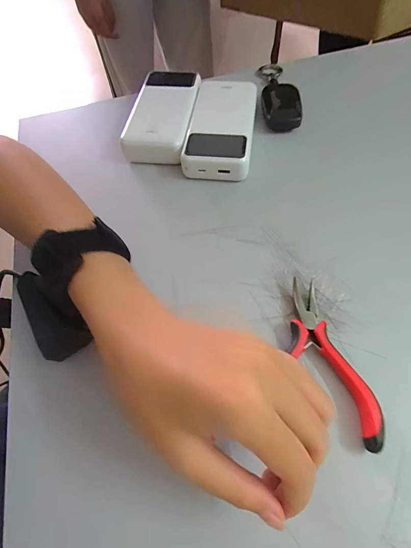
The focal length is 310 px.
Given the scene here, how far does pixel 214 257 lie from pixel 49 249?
134 millimetres

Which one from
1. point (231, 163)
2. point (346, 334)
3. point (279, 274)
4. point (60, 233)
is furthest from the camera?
point (231, 163)

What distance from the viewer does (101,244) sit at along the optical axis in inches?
8.02

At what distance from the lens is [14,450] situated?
0.235m

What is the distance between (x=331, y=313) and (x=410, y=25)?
523 mm

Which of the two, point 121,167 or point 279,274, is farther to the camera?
point 121,167

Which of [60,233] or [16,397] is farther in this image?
[16,397]

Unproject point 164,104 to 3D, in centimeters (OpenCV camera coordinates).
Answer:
(-4.7, -19.5, 35.9)

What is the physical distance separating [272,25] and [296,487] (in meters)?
1.425

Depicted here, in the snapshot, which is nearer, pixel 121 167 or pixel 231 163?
pixel 231 163

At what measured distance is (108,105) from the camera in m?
0.397

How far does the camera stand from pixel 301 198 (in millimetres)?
458

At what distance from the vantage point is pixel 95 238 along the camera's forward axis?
0.669 ft

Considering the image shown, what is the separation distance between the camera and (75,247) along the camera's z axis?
19.9 cm

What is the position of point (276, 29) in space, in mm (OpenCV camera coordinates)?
(264, -904, 1150)

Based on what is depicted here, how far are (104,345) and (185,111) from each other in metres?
0.290

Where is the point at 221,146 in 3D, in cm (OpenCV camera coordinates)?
(1.7, -13.5, 33.1)

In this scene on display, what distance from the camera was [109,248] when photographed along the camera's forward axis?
20.8 cm

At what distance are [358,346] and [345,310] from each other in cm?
2.8

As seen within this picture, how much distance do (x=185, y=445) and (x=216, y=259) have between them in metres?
0.164

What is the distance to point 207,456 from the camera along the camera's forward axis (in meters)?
0.141

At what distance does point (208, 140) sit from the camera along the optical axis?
32.6 cm

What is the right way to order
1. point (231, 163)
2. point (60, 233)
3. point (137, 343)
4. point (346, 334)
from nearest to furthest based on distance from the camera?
point (137, 343) < point (60, 233) < point (346, 334) < point (231, 163)
